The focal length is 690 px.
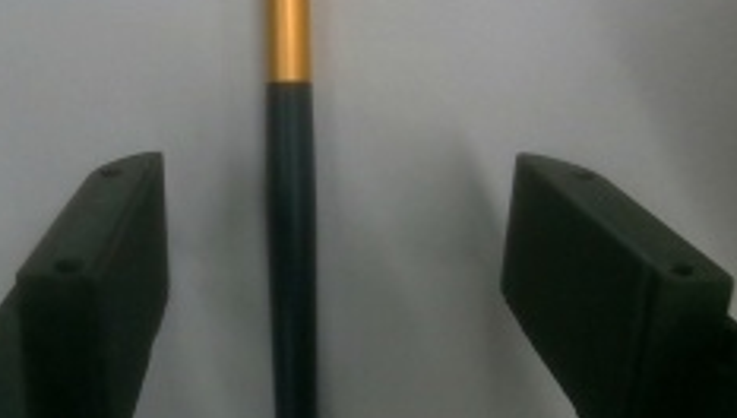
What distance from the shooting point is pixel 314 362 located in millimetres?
117

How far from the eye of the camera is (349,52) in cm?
11.7

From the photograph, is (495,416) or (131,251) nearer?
(131,251)

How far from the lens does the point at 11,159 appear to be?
11.1 centimetres

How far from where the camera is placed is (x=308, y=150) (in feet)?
0.37

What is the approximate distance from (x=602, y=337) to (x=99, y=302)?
53 millimetres

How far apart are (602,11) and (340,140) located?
0.166ft

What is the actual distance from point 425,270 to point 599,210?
4.5 cm

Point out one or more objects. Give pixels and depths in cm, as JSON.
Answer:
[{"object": "handle", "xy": [289, 188], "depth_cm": 11.1}]

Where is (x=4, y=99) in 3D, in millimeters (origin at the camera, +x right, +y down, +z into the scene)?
(-62, -19, 110)

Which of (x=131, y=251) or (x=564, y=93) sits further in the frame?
(x=564, y=93)

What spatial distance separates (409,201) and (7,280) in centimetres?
7.1

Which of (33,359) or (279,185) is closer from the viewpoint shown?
(33,359)

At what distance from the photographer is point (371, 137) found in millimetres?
119

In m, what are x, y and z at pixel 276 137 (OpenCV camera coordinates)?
(-0.015, -0.012, 0.111)

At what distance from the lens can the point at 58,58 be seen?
0.11 m

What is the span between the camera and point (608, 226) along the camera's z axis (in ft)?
0.26

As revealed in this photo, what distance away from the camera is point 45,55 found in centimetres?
11.0
